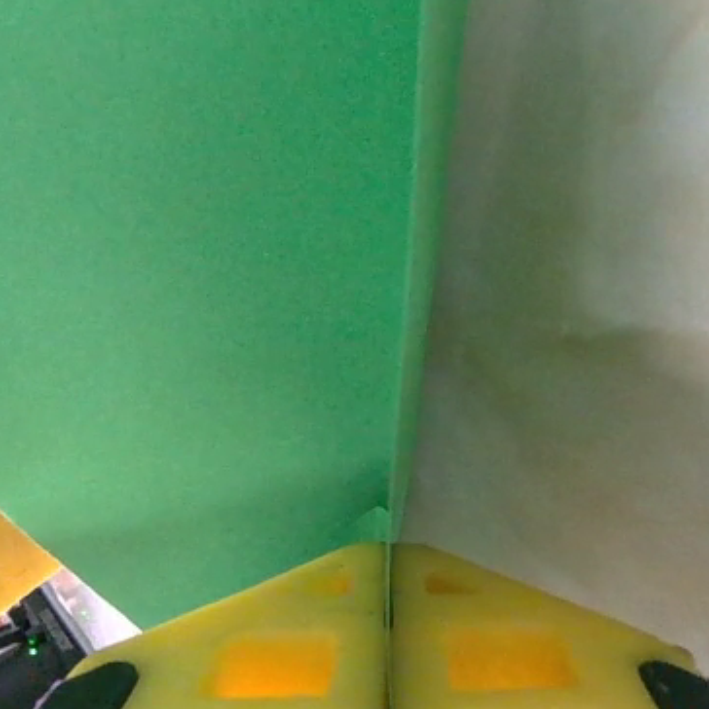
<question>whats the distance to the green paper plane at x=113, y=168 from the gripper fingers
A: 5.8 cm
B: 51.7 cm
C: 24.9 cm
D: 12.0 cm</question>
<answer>A</answer>
